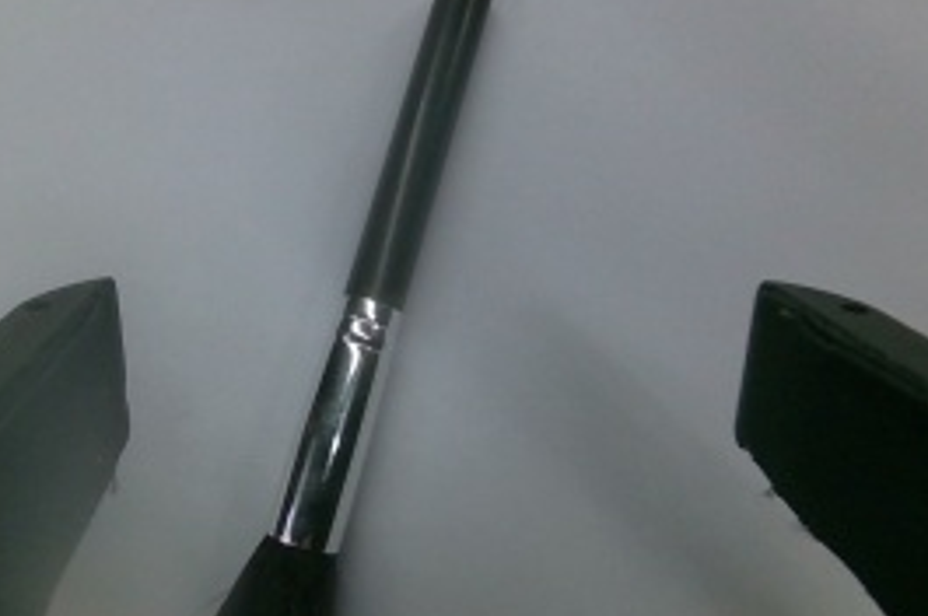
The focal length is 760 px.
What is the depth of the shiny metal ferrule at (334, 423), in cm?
14.2
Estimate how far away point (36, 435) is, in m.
0.07
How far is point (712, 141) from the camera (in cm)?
15.0
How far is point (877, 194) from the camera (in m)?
0.14
